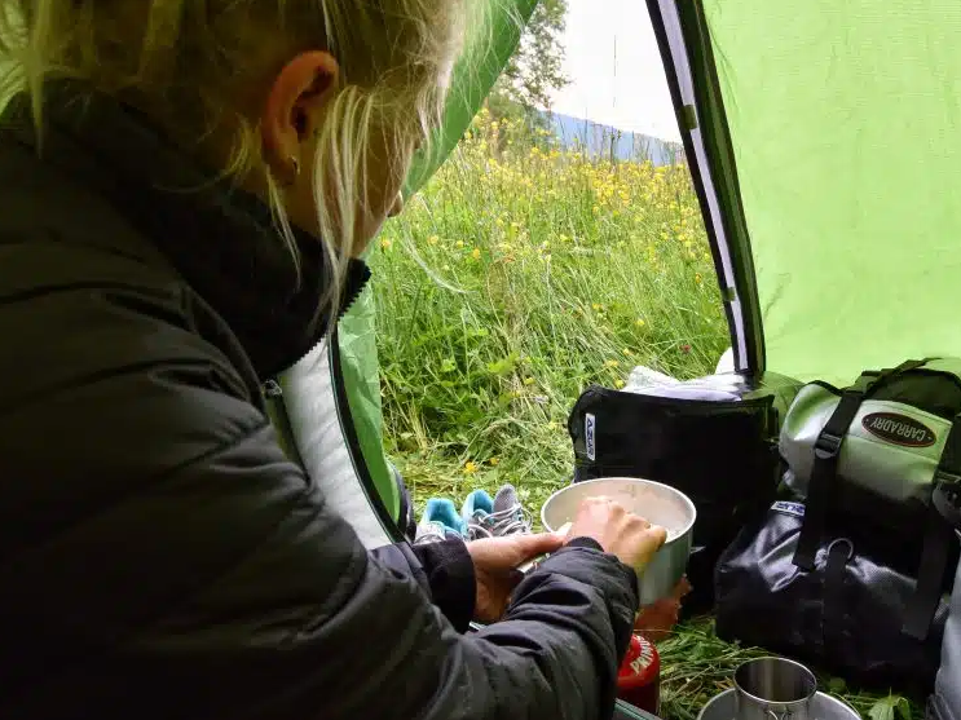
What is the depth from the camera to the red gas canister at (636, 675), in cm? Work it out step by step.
Opposite edges: (640, 635), (637, 707)
Real size across the view ≈ 9.5 cm
Size in pixels = √((640 − 637)² + (707 − 635)²) = 72 px
Focal length ≈ 1000 px
Depth = focal length × real size ÷ size in pixels = 1000 × 9.5 ÷ 72 = 131.9 cm
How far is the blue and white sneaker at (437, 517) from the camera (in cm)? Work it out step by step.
Opposite edges: (416, 524), (464, 524)
Real size across the view ≈ 8.6 cm
Size in pixels = 464 − 416 = 48 px
Depth = focal length × real size ÷ size in pixels = 1000 × 8.6 ÷ 48 = 179.2 cm
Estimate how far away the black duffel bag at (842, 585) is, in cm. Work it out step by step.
Opposite edges: (720, 558), (942, 633)
Real size across the view ≈ 35.6 cm
Size in pixels = √((942 − 720)² + (633 − 558)²) = 234 px
Depth = focal length × real size ÷ size in pixels = 1000 × 35.6 ÷ 234 = 152.1 cm
